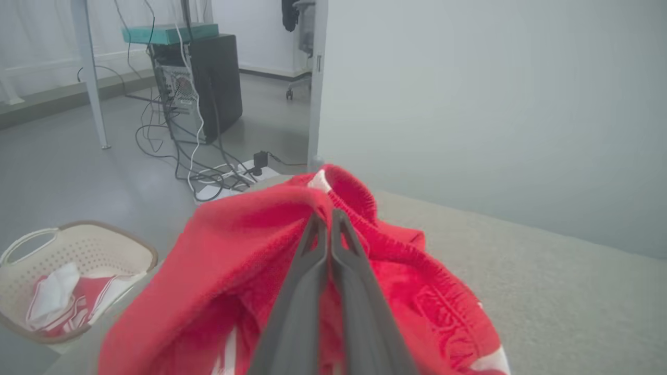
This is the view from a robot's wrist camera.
Q: Please report the distance between the lens and pixel <105, 190>.
A: 97.0 centimeters
Q: Please report the distance between the lens and the black computer tower at <221, 78>.
A: 127.0 centimeters
Q: Please report the distance between the lens and the cream perforated plastic laundry basket at <136, 249>.
A: 58.1 centimeters
